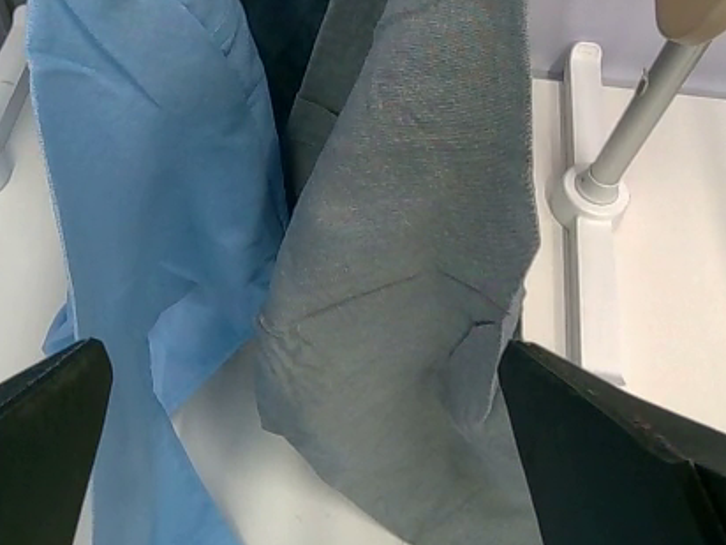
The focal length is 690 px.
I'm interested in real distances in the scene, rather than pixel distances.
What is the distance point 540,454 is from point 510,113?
0.08 m

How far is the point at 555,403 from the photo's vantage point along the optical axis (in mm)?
123

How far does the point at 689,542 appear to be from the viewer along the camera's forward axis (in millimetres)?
81

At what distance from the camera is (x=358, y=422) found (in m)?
0.34

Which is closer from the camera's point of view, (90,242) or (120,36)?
(120,36)

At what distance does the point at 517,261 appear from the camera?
21.1cm

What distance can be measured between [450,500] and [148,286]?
238 mm

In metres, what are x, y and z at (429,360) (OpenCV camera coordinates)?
(0.029, 0.039, 0.307)

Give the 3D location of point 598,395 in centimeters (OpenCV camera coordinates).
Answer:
(3.7, 2.0, 11.1)

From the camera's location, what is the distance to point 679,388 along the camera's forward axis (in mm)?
515

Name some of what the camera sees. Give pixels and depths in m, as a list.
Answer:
- shirts [402,143]: 0.189 m

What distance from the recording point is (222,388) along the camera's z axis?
47.2 centimetres

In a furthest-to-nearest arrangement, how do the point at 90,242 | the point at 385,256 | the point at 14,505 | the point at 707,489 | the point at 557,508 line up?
the point at 385,256 → the point at 90,242 → the point at 557,508 → the point at 14,505 → the point at 707,489

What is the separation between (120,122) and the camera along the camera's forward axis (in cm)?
20.0

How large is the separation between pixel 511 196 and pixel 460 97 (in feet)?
0.11

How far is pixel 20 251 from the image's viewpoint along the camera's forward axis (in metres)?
0.51

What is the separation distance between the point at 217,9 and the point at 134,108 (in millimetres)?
38

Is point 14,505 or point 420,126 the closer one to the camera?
point 14,505
